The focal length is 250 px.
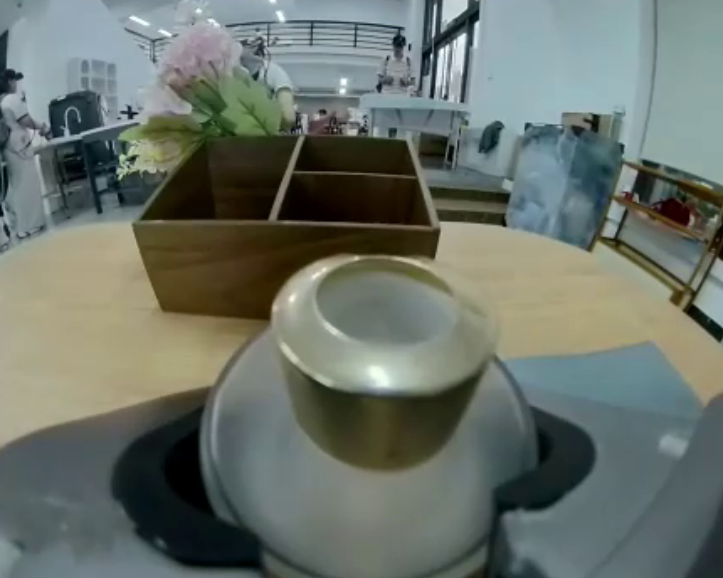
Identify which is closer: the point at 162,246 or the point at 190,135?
the point at 162,246

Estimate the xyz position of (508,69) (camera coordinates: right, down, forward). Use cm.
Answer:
(155.8, -222.0, 182.1)

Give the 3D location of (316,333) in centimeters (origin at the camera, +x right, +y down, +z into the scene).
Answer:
(-1.2, 1.2, 6.8)

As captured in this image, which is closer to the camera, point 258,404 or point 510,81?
point 258,404

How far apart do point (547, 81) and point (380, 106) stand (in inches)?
62.32

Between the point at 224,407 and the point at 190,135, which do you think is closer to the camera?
the point at 224,407

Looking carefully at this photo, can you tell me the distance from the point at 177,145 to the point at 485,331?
9.77 inches

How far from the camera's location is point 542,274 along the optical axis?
0.770ft

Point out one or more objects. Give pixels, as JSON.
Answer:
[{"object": "small container", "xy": [379, 372]}]

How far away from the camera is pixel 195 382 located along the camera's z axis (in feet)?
0.40

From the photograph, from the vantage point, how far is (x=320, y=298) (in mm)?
70

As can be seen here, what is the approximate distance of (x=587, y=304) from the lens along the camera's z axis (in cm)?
19.2

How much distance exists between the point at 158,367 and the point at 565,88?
8.521ft

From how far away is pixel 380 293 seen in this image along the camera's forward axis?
0.07m

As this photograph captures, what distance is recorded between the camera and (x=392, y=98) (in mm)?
2084

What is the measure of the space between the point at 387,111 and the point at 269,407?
2950 millimetres

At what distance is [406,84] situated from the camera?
7.920 feet

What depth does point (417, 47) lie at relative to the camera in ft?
13.56
